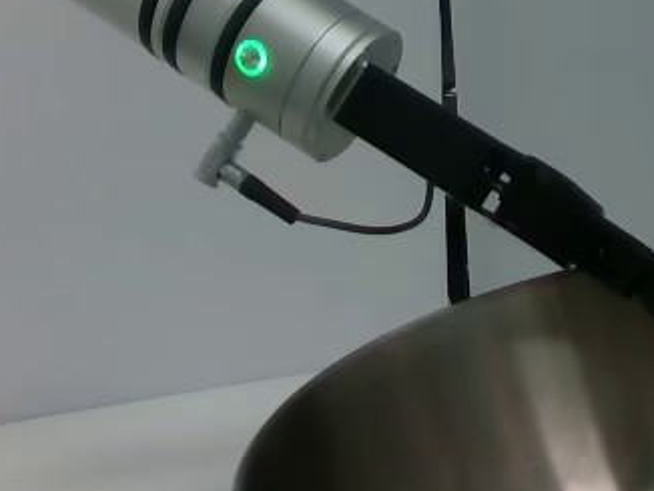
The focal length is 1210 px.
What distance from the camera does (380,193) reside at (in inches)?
36.51

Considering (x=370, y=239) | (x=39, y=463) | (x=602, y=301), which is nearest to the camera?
(x=602, y=301)

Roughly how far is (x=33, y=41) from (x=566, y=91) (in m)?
0.364

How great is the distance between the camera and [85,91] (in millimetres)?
826

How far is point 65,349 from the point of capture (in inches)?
32.79

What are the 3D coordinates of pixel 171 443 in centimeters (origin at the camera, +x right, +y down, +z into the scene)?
(-9.4, 12.0, 75.2)

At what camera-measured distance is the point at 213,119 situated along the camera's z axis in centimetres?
86.4

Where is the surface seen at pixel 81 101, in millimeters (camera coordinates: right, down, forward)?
(-165, -98, 825)

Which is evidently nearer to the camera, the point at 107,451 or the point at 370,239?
the point at 107,451

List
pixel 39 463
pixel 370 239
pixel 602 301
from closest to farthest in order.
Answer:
1. pixel 602 301
2. pixel 39 463
3. pixel 370 239

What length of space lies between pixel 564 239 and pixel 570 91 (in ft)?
1.384

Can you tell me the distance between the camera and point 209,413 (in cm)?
81.8

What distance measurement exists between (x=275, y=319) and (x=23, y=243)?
0.188m

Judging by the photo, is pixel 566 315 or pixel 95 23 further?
pixel 95 23

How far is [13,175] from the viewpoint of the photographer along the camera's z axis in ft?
2.664

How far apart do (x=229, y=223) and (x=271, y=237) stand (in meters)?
0.034

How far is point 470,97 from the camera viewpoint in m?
0.937

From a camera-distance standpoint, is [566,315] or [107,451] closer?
[566,315]

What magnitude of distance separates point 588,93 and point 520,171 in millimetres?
409

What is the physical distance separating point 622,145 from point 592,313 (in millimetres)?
369

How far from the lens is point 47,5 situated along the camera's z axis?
2.657 feet

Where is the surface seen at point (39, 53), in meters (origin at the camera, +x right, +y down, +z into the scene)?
(-0.190, -0.128, 0.811)

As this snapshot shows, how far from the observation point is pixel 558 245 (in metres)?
0.439
